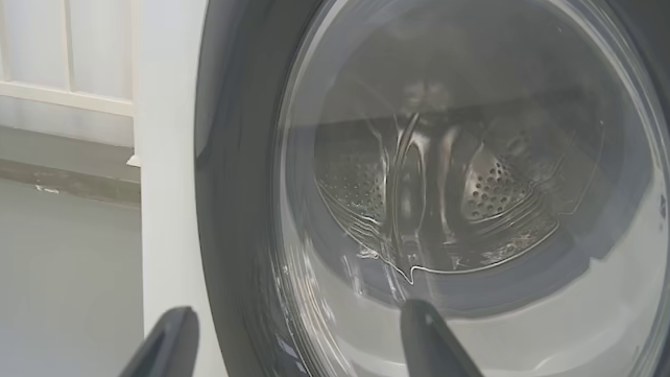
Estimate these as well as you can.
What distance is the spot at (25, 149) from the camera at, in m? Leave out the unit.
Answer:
1.29
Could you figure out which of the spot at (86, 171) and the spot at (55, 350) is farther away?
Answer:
spot at (86, 171)
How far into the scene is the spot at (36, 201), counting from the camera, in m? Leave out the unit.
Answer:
1.20
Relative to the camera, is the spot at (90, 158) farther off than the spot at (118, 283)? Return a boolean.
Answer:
True
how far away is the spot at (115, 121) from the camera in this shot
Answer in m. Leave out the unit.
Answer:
1.31
